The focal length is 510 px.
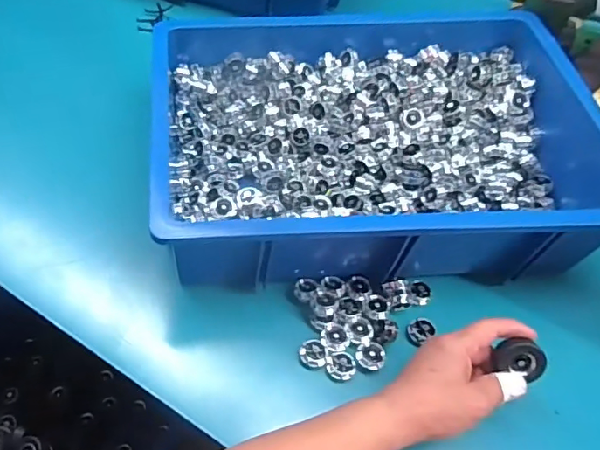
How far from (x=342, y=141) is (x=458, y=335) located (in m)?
0.24

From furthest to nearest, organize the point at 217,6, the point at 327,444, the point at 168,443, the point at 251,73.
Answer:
1. the point at 217,6
2. the point at 251,73
3. the point at 168,443
4. the point at 327,444

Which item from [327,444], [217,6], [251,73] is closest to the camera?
[327,444]

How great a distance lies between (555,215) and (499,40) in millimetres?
291

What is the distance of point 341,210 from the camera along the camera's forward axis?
21.84 inches

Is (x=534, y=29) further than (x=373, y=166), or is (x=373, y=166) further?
(x=534, y=29)

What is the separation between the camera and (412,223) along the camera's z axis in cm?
48.5

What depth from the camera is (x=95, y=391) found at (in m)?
0.64

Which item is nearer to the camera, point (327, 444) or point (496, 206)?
point (327, 444)

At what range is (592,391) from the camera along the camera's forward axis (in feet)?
1.94

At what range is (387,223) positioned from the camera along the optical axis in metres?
0.48

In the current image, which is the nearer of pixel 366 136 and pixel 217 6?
pixel 366 136

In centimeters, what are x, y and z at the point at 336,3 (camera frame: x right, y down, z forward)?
(4.9, -33.8, 82.6)

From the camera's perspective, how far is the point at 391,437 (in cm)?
40.7

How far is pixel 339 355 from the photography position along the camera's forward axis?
0.47 m

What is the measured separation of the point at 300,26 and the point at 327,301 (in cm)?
34.5

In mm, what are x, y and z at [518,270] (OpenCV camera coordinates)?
(205, 45, 540)

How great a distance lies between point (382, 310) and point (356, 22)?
36.4 cm

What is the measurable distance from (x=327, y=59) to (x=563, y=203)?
11.94 inches

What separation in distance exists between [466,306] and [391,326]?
0.399 ft

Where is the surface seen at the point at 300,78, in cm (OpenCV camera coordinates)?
(-0.5, -17.3, 62.3)

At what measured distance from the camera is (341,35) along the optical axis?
650 millimetres

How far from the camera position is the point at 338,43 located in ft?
2.13
